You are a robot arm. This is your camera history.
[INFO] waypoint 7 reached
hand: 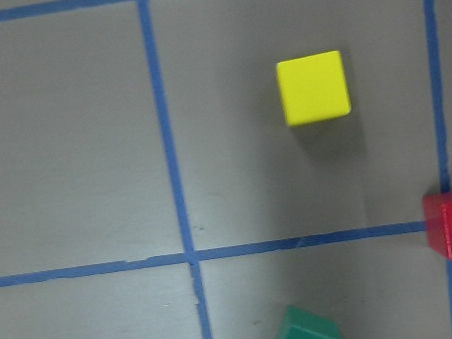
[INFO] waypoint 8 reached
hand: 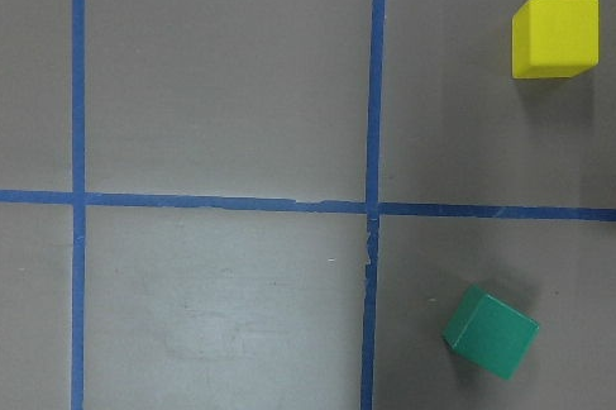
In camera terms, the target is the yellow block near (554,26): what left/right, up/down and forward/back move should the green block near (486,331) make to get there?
5 cm right, then 22 cm up, then 1 cm back
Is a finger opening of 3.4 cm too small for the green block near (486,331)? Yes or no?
yes
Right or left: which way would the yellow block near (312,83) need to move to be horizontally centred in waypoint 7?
left
